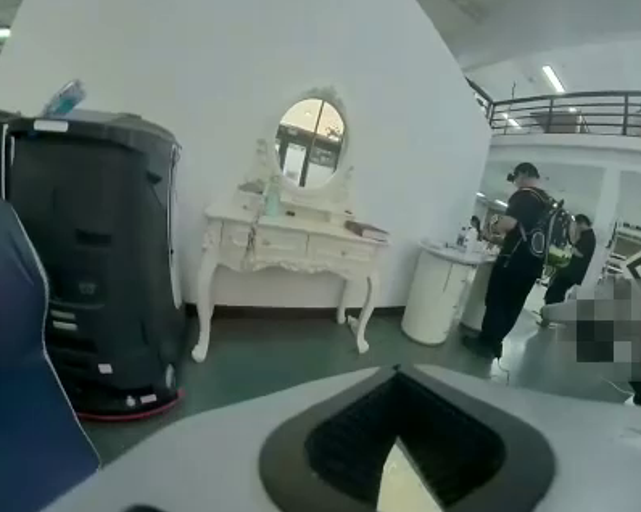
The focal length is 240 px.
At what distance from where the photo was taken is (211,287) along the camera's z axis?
1570 mm

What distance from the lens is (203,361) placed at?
121.8cm

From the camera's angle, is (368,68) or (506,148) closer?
(368,68)

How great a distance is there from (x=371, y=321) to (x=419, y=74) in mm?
2086

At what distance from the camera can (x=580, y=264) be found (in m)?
1.916

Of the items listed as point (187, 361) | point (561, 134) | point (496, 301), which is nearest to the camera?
point (187, 361)

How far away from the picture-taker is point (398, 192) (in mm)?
1774

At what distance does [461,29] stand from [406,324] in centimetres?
662.8

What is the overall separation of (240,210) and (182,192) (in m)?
0.398

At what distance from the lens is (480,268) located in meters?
1.943

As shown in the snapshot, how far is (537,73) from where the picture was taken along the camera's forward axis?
352.8cm

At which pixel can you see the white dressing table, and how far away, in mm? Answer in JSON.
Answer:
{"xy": [289, 237], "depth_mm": 1207}

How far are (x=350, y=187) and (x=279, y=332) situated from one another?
1092mm

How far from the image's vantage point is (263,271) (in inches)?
65.34

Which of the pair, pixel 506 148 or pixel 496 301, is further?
pixel 506 148

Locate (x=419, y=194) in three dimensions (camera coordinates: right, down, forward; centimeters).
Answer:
(79.8, -52.1, 184.1)

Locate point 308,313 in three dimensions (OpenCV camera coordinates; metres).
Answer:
(-0.099, 0.432, 1.855)

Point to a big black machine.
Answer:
(92, 261)

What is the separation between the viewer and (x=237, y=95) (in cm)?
126.1
